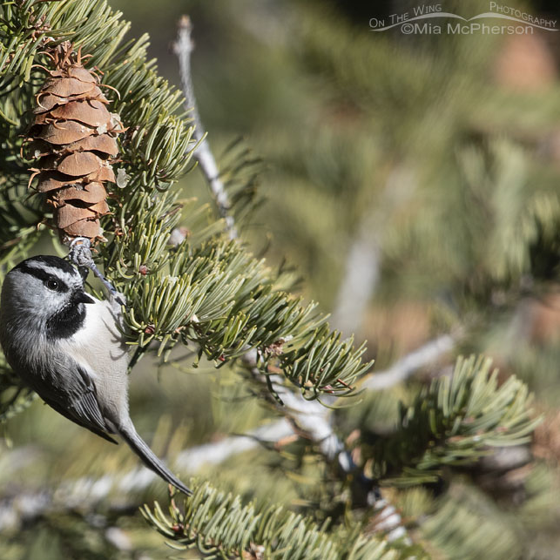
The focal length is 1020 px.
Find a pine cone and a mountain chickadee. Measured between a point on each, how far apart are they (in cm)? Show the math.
Pine cone: pixel (72, 145), depth ≈ 32.9 cm
Mountain chickadee: pixel (70, 351), depth ≈ 39.7 cm
Offset in the image plane ≈ 7.2 cm
Depth offset = 39.7 − 32.9 = 6.8 cm
Total distance = √(offset in the image plane² + depth offset²) = √(7.2² + 6.8²) = 9.9 cm
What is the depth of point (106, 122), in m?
0.331
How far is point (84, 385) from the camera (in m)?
0.400
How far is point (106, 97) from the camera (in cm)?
34.0
